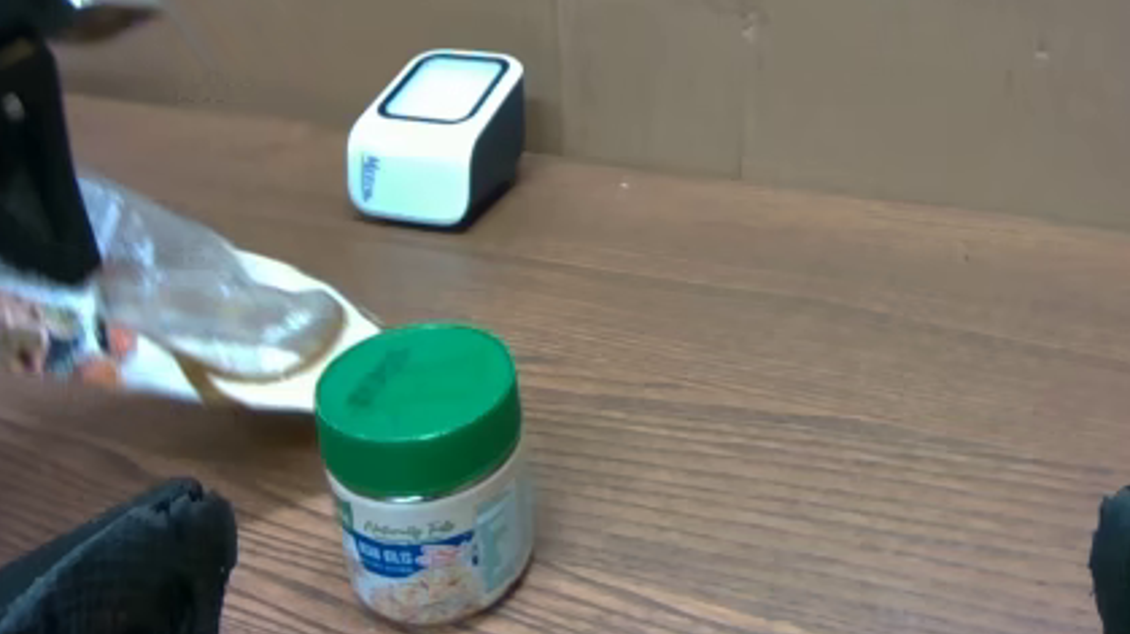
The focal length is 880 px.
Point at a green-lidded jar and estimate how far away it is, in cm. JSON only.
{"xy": [422, 435], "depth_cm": 26.7}
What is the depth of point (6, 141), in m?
0.284
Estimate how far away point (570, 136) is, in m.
0.698
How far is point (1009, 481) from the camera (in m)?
0.369
